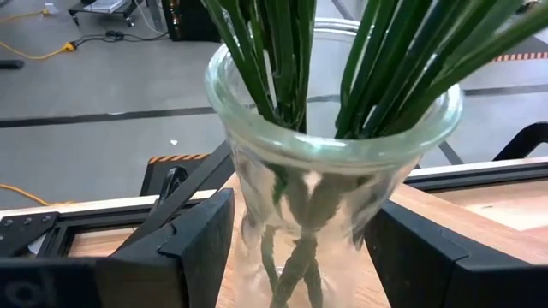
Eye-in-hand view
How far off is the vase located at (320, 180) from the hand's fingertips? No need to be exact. Distance is 0.05 m.
